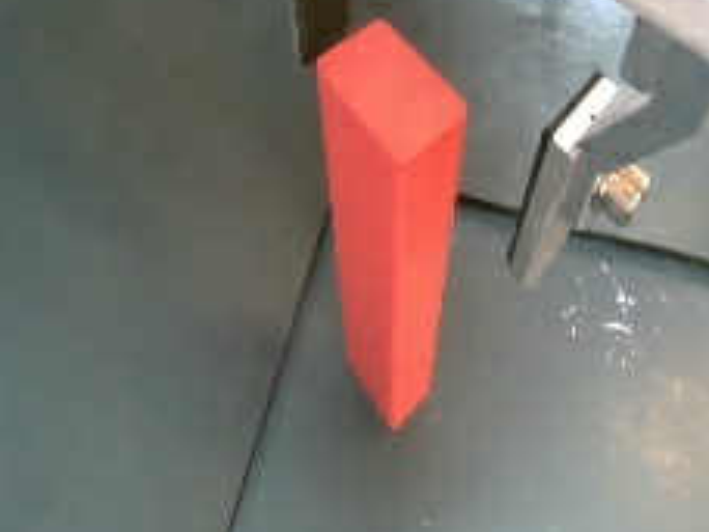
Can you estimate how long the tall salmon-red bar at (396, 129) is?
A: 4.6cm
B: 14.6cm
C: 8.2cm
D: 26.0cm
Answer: B
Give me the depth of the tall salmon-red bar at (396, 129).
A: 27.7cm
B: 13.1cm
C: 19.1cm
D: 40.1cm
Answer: B
